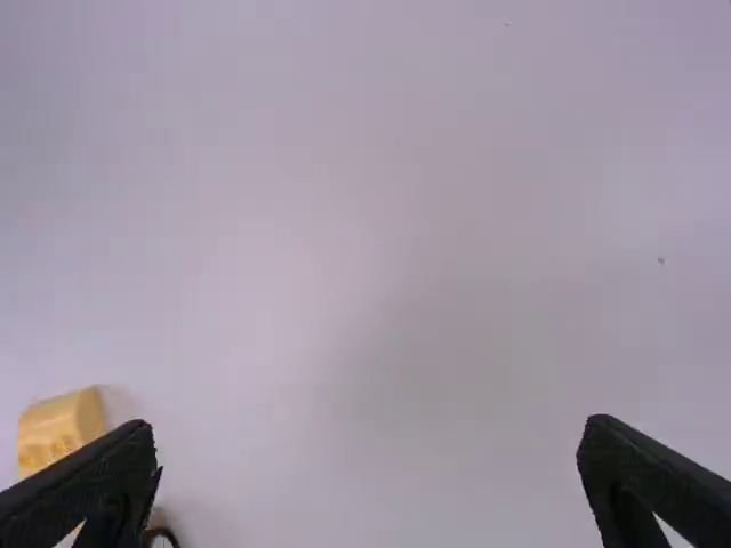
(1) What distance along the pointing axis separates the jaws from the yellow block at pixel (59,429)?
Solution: 8.2 cm
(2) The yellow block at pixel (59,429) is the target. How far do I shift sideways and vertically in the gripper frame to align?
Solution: 14.2 cm to the left / 7.9 cm down
